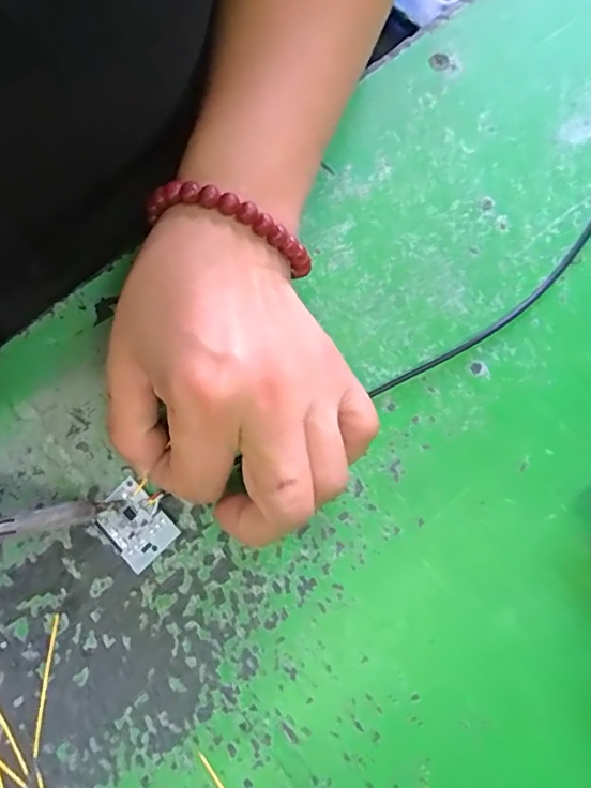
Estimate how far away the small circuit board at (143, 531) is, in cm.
24.7
